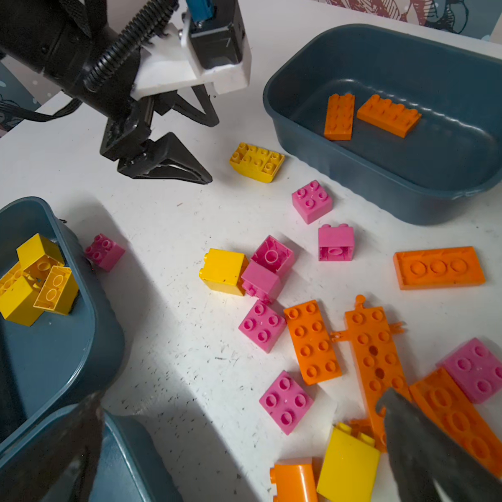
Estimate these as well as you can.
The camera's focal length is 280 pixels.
If the image were flipped so that left becomes right, which side of the orange brick at pixel (439, 398) would the pink square lego at pixel (286, 401) be on, right or left? Format: JSON
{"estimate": "right"}

Answer false or true: the orange brick at pixel (439, 398) is to the right of the pink square lego at pixel (286, 401). Format: JSON
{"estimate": "true"}

